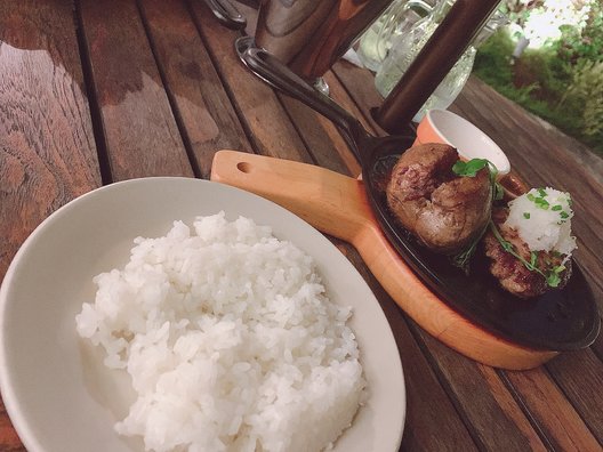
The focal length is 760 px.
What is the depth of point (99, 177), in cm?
46.5
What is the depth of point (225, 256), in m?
0.421
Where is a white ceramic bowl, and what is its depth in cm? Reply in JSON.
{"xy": [460, 138], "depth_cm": 60.4}
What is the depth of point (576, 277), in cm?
52.0
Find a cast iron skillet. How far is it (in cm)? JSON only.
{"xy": [434, 269], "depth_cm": 47.8}
